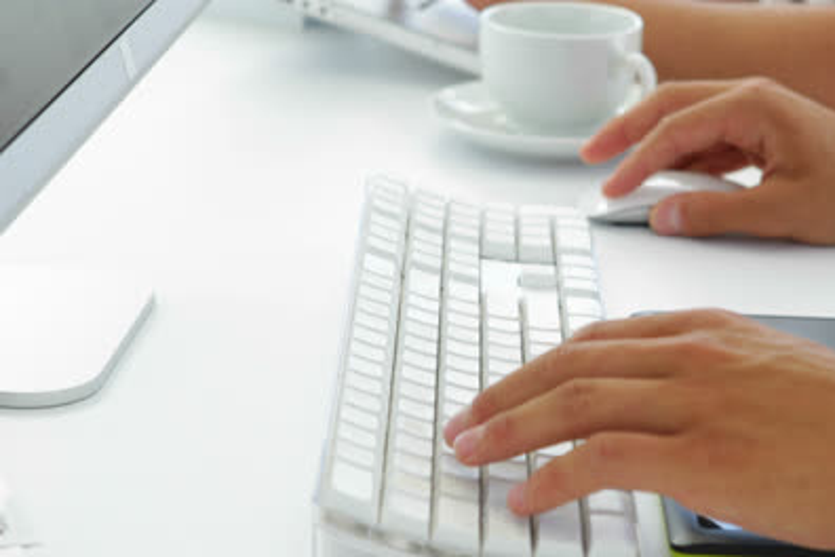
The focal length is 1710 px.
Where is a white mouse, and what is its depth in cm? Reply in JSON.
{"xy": [650, 197], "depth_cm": 113.8}
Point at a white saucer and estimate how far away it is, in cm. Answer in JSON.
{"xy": [498, 125], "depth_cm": 126.9}
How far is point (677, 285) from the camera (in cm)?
105.3
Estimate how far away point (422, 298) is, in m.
0.950
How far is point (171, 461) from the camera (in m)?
0.876
